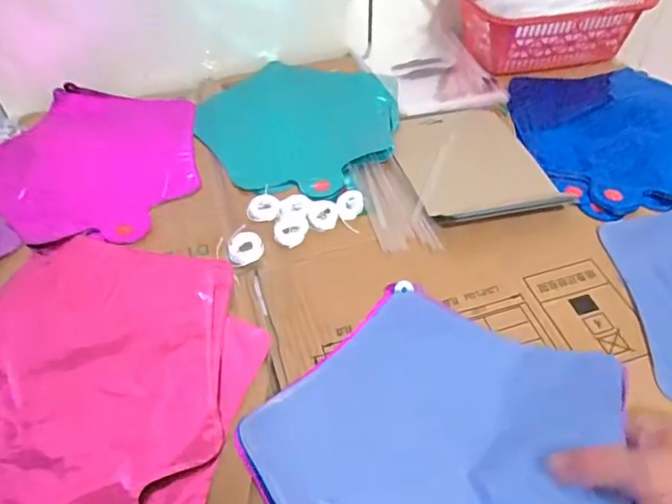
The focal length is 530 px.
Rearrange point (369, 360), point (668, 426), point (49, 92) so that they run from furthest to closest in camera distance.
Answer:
point (49, 92), point (369, 360), point (668, 426)

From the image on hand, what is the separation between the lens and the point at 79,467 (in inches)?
13.29

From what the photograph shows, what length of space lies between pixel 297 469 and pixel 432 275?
0.611ft

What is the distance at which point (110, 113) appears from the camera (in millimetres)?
637

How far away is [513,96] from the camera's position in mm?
624

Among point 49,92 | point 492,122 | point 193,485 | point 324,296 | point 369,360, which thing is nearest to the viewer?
point 193,485

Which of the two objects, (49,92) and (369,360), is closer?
(369,360)

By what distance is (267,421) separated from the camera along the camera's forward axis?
35.1 centimetres

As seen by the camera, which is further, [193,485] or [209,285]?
[209,285]

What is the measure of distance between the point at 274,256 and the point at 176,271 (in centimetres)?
8.2

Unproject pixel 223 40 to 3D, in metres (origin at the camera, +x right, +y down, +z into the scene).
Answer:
(-0.145, -0.272, 0.686)

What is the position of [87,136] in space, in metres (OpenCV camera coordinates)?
(-0.285, -0.133, 0.613)

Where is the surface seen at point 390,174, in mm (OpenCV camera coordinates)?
(52, -74, 511)

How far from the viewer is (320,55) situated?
2.358 ft

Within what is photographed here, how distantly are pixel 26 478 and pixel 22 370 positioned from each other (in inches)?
3.14

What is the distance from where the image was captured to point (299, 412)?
0.356 meters

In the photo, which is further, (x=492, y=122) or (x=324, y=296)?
(x=492, y=122)

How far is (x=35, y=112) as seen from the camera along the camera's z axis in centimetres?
64.0

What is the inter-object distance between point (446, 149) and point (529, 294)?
183 millimetres

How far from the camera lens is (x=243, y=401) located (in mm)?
367

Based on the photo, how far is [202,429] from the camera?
35.1 centimetres

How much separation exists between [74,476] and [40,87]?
491 millimetres

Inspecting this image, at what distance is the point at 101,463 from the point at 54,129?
440mm
